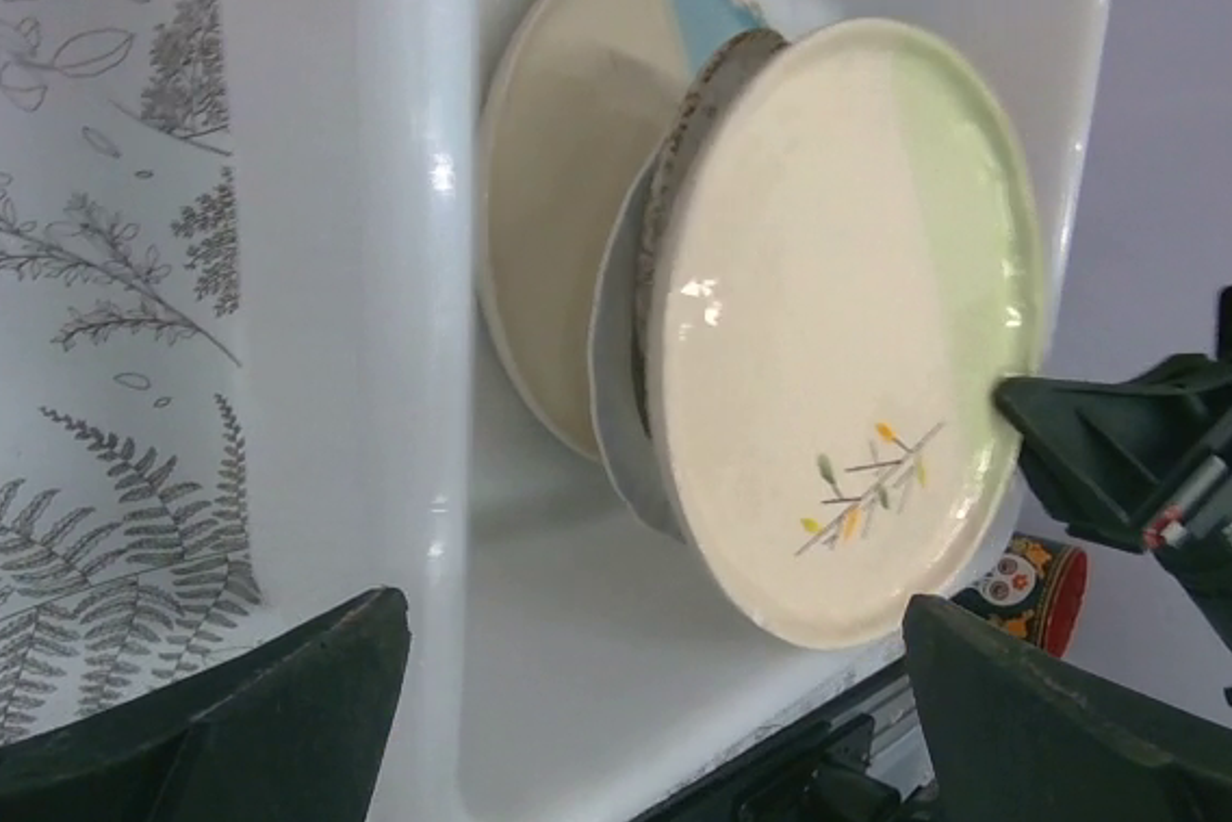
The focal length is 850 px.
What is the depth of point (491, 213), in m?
0.286
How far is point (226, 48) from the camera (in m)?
0.224
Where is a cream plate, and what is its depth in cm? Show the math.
Position in the image: (849, 283)
Endpoints: (773, 631), (914, 29)
Apparent span = √((914 − 773)² + (631 − 29)²) = 618 px
Actual span ≈ 19.4 cm
Distance from the camera = focal length × actual span ÷ apparent span = 850 × 19.4 ÷ 618 = 26.7 cm
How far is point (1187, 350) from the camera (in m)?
0.683
